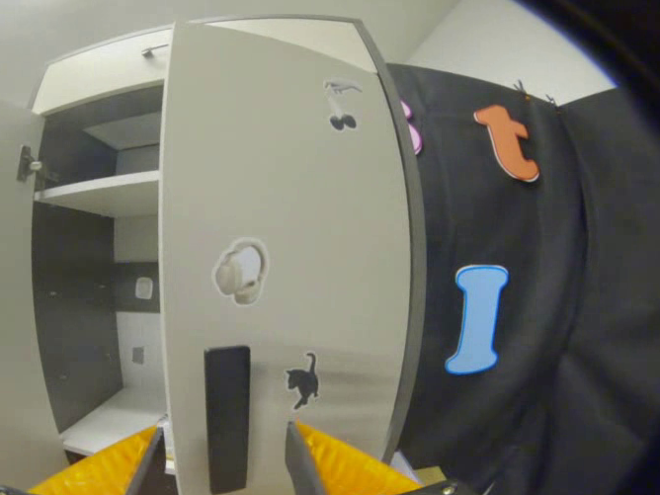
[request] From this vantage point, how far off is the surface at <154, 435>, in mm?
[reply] 101 mm
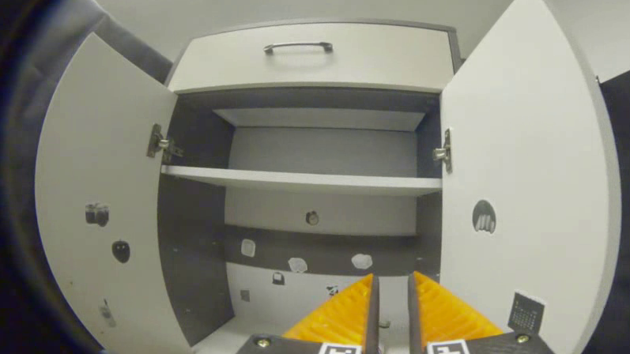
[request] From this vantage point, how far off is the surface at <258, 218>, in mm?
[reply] 637 mm
